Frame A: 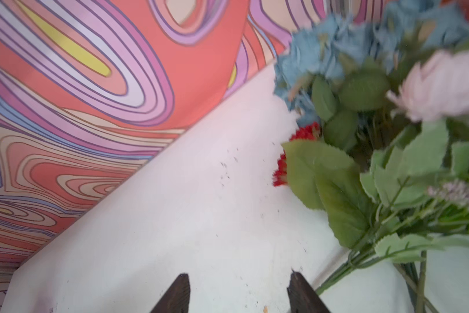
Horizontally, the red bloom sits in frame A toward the right.
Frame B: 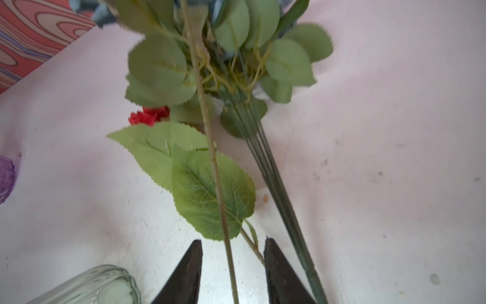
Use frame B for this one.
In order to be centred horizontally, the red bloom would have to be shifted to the right.
